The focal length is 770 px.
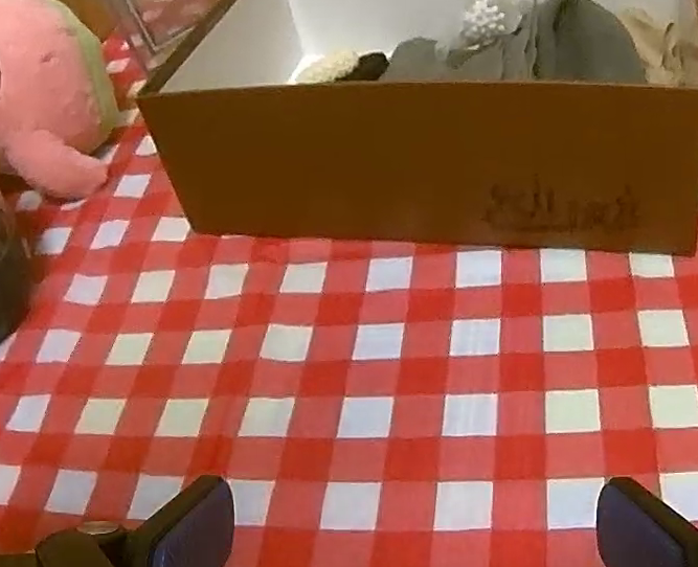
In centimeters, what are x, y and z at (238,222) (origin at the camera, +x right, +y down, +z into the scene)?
(-7.5, -4.1, 52.7)

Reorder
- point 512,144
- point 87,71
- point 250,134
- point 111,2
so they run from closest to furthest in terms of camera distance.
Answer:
point 512,144
point 250,134
point 87,71
point 111,2

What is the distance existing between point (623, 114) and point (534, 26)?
160 millimetres

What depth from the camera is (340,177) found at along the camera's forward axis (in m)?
0.468

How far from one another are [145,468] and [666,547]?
358mm

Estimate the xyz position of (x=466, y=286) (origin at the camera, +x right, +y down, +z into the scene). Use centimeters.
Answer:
(6.9, 0.1, 46.1)

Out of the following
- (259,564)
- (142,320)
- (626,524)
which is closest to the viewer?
(626,524)

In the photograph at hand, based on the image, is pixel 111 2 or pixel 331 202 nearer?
pixel 331 202

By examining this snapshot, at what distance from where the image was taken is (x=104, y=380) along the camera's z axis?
469mm

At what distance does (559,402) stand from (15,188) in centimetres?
50.8

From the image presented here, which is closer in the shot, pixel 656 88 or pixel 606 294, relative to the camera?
pixel 656 88

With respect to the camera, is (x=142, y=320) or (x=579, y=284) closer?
(x=579, y=284)

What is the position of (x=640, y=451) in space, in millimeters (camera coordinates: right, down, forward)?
(139, 81, 352)

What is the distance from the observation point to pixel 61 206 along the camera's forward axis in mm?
615

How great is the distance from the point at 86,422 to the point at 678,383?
336 millimetres

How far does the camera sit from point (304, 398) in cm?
42.6

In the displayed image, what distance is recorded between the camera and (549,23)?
0.510 metres

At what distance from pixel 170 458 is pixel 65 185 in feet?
0.930

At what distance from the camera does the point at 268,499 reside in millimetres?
382

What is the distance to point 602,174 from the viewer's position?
1.349ft

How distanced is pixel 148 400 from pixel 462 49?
1.074 feet

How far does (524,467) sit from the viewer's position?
0.364 meters

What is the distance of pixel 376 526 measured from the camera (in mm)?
358
